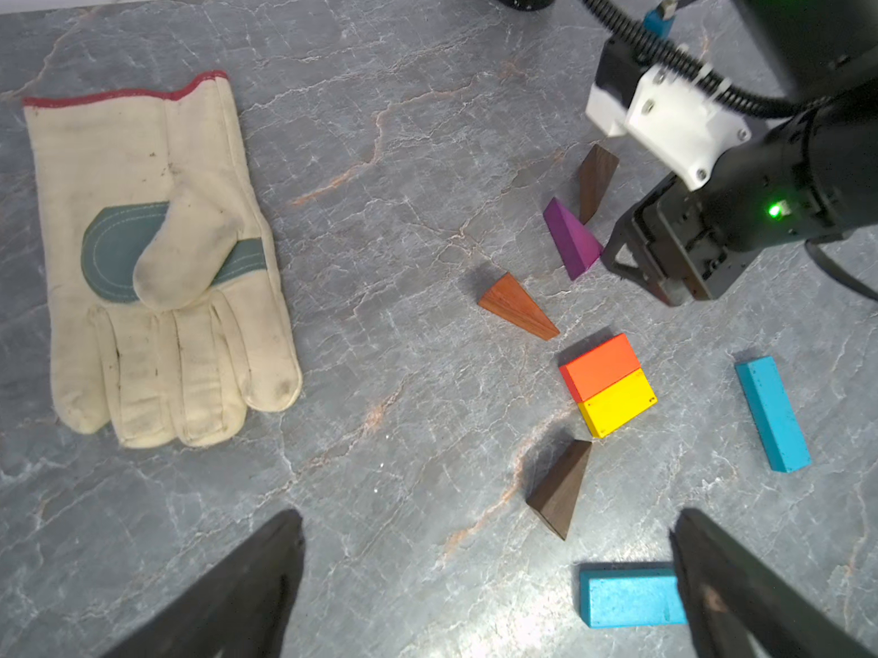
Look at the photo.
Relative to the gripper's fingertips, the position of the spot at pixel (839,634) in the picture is lower.
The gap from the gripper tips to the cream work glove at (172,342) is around 25.3 cm.
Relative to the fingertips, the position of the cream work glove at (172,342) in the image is higher.
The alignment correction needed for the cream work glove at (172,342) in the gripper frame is 20.1 cm left and 3.6 cm down.
